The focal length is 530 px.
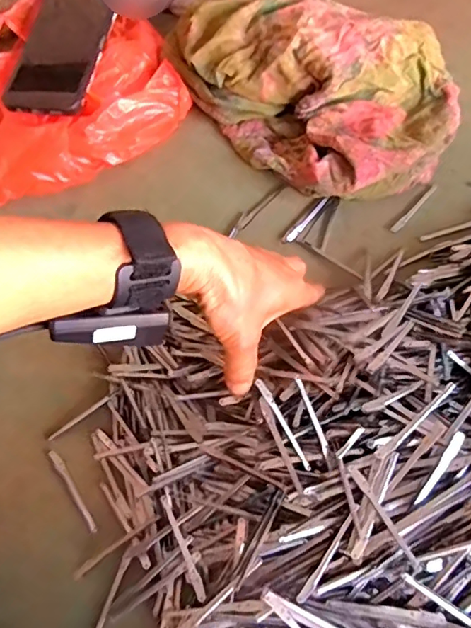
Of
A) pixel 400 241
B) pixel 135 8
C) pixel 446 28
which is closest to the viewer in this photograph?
pixel 400 241

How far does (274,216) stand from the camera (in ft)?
1.589

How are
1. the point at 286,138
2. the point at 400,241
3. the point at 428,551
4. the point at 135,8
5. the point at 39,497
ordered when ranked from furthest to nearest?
the point at 135,8
the point at 286,138
the point at 400,241
the point at 39,497
the point at 428,551

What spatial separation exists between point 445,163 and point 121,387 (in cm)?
36.0

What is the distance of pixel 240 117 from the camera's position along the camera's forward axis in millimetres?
525

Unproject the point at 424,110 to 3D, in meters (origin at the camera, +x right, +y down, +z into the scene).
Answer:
(0.176, -0.189, 0.490)

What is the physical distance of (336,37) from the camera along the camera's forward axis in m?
0.476

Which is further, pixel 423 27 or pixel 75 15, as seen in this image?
pixel 75 15

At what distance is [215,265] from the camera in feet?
0.963

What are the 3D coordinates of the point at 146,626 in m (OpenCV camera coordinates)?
(-0.056, 0.197, 0.336)

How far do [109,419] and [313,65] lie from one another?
1.138 ft

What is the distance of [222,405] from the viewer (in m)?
0.393

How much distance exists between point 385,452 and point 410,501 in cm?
3.2

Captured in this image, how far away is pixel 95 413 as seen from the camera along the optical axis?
1.322 ft

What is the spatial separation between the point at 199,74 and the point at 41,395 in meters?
0.334

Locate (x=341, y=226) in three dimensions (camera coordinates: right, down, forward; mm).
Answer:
(95, -78, 473)

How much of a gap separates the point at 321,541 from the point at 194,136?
0.393m

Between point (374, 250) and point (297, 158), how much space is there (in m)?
0.123

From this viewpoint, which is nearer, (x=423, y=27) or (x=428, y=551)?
(x=428, y=551)

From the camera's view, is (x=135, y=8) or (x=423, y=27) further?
(x=135, y=8)

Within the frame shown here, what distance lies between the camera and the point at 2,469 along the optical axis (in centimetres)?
39.1

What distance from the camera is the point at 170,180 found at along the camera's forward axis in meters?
0.506

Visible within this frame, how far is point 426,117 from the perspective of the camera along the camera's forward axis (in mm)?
484
